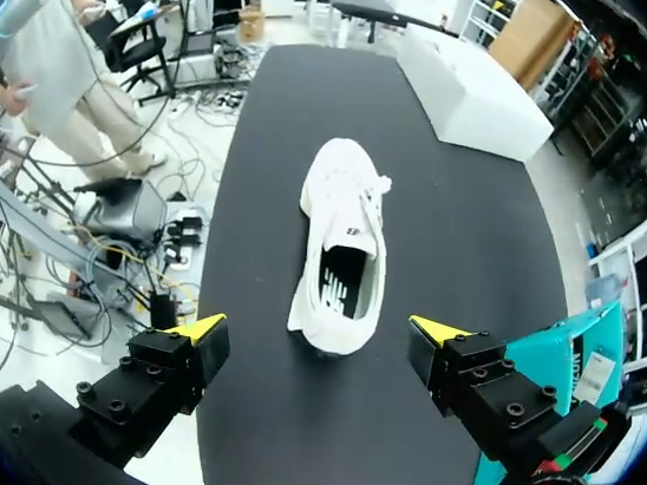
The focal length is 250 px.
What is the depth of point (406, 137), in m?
0.44
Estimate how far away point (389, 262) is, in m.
0.33
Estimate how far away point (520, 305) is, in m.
0.32
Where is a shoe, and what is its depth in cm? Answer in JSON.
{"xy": [337, 301], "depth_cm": 26.4}
